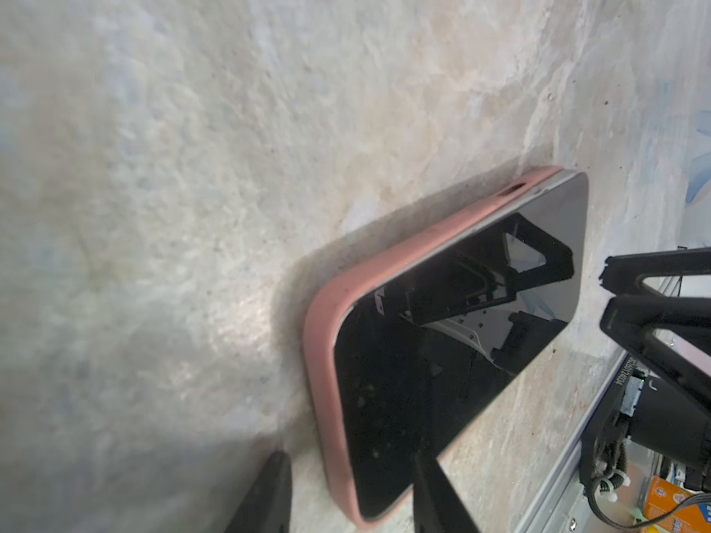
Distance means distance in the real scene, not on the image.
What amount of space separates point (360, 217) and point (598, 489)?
0.386 metres

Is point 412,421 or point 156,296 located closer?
point 156,296

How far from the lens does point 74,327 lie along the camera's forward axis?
2.61 inches

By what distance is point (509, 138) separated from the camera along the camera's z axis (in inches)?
5.22

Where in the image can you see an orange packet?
[685, 517]

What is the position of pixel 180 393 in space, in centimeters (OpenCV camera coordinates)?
(-3.6, 2.4, 7.8)

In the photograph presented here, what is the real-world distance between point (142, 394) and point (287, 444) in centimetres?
3.6

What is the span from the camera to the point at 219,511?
0.086 m

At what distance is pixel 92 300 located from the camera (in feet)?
0.221

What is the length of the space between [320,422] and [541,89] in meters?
0.134

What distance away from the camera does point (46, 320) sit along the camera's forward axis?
0.210 feet

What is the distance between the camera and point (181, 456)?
0.262 ft

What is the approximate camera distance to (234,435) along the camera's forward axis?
0.086 meters

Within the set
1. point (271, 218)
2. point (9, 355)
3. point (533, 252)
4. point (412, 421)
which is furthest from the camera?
point (533, 252)

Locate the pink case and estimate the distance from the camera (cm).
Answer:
(322,354), 8.5 cm

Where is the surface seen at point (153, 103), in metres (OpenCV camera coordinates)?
(-0.037, -0.028, 0.068)

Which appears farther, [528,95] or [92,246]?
[528,95]

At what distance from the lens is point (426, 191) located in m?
0.111

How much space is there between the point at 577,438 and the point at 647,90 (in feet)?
0.770
